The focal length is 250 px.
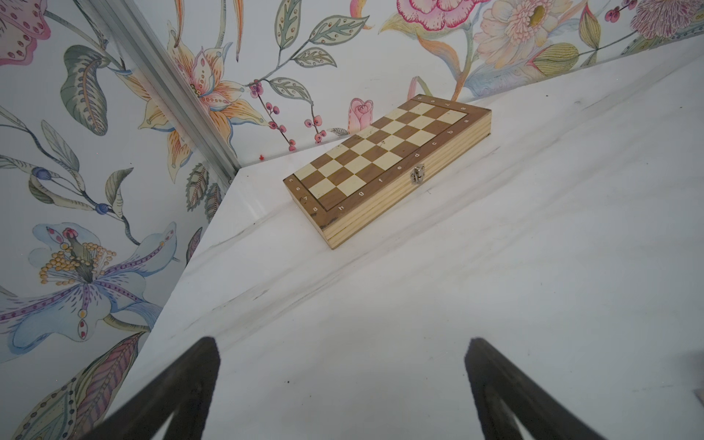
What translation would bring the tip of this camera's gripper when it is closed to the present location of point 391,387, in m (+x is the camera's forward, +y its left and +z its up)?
(0.065, -0.028, -0.055)

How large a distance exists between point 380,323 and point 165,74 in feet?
1.540

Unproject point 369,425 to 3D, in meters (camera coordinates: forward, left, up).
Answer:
(0.151, -0.012, -0.121)

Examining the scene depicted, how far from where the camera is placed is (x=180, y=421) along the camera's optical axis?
3.13 inches

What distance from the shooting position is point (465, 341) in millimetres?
165

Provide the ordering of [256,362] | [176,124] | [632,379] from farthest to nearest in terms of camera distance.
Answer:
[176,124] > [256,362] > [632,379]

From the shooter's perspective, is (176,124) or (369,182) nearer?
(369,182)

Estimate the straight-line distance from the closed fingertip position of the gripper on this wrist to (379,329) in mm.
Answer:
100

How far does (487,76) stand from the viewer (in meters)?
0.403

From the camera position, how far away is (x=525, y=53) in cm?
38.3

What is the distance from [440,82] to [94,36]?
49.7cm

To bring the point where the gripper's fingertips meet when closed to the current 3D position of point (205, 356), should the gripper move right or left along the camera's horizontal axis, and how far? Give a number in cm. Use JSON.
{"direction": "left", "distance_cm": 5.1}

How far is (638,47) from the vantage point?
0.374 m

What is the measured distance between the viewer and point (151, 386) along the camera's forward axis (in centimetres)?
7.0

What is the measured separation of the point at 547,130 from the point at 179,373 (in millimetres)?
372

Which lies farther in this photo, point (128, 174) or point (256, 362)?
point (128, 174)

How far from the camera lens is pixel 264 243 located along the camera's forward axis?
0.293 meters

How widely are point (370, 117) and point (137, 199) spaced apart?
373 mm

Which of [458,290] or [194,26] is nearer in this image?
[458,290]

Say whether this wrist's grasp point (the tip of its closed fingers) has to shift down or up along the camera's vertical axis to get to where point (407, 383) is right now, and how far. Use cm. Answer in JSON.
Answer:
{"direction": "down", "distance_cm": 5.2}

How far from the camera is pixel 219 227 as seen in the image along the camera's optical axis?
1.136ft

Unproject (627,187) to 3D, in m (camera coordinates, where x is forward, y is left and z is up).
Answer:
(0.204, -0.231, 0.021)

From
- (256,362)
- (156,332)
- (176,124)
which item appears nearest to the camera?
(256,362)

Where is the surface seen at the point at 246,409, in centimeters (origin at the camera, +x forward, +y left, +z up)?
(17.7, 7.3, -13.1)

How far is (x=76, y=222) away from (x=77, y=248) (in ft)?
0.087

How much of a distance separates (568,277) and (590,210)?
0.221 ft

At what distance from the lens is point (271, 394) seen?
7.05 inches
